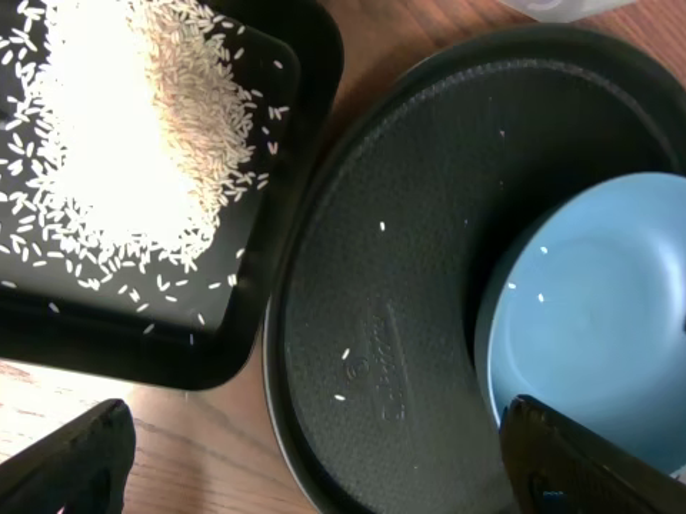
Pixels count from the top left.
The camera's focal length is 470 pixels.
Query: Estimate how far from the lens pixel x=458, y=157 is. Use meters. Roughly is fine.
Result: Around 0.29 meters
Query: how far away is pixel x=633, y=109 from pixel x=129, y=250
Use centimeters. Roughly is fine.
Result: Around 34 centimeters
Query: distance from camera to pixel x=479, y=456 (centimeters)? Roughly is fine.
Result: Around 33 centimeters
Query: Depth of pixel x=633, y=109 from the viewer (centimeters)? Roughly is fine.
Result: Around 33 centimeters
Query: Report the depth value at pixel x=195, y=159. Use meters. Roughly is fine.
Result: Around 0.23 meters
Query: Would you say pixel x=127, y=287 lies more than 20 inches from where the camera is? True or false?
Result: False
